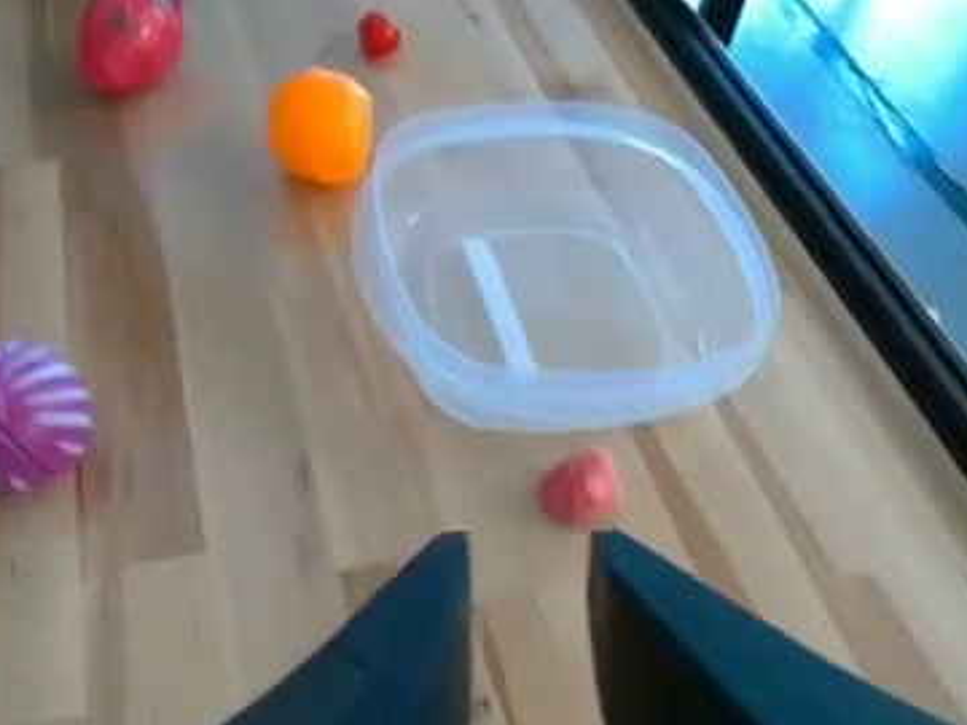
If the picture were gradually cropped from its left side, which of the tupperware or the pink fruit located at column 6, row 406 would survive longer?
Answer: the tupperware
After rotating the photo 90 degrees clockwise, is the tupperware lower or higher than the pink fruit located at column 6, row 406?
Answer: lower
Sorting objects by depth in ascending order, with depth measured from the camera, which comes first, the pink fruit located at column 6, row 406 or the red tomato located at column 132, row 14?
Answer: the pink fruit
